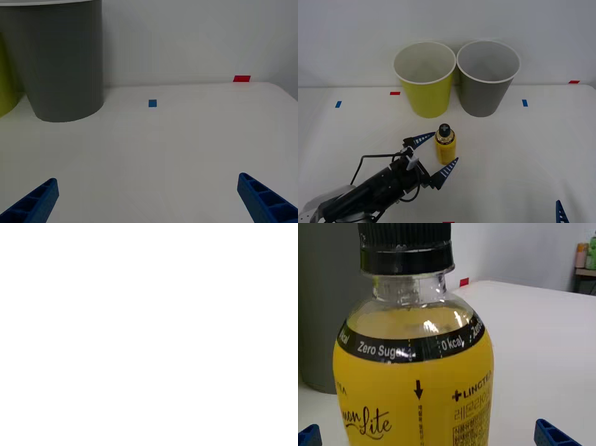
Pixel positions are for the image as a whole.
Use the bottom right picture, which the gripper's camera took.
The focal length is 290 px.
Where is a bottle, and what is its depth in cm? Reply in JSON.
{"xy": [412, 420], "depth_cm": 9.3}
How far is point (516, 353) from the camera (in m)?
0.434
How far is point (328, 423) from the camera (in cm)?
30.8
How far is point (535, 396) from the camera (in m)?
0.338
